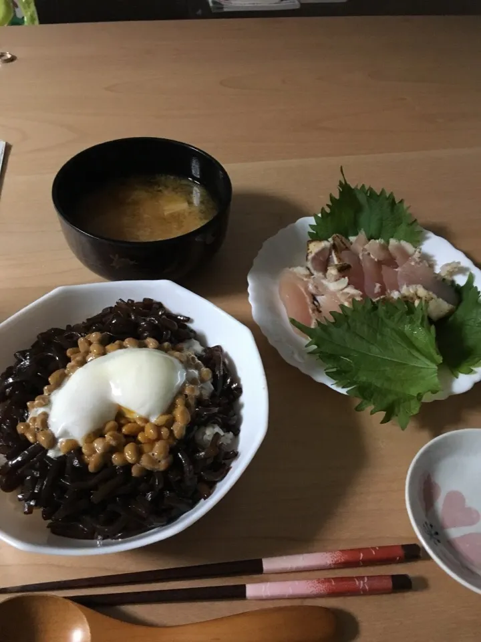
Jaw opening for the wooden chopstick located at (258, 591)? 8 mm
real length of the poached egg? 84 mm
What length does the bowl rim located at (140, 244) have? 112 mm
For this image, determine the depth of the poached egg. 458 mm
